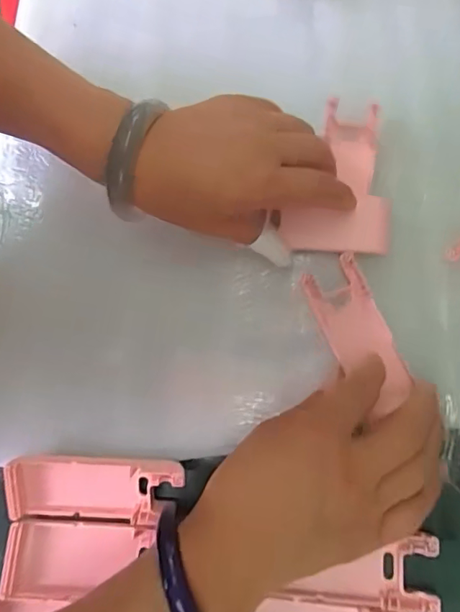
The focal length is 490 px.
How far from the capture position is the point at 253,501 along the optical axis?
26.0 cm

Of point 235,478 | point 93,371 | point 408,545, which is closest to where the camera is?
point 235,478

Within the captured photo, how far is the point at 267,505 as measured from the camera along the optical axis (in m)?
0.259

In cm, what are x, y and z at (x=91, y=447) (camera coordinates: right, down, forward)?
(-8.4, 8.3, 33.0)

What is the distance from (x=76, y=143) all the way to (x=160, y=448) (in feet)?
0.624

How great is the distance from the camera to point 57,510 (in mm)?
339

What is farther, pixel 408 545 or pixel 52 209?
pixel 52 209

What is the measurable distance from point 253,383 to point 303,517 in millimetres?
96

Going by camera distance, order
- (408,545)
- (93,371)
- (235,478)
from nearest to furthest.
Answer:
1. (235,478)
2. (408,545)
3. (93,371)

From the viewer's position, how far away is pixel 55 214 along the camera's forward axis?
37.0 centimetres

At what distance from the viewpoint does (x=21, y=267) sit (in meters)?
0.371

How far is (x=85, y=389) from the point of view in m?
0.351

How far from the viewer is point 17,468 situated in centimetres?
32.5

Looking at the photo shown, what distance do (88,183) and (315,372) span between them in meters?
0.213

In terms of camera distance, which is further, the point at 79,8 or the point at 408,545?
the point at 79,8

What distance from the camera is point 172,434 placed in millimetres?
331

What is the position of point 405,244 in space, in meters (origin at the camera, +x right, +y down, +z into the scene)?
(0.118, -0.042, 0.319)

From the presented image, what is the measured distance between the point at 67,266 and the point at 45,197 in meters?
0.054

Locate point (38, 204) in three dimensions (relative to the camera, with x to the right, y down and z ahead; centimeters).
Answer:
(-14.2, -7.7, 36.9)

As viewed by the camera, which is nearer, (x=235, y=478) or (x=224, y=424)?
(x=235, y=478)

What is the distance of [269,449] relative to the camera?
0.267m

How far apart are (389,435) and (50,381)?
22.3 centimetres

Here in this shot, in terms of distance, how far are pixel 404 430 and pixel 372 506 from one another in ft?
0.131
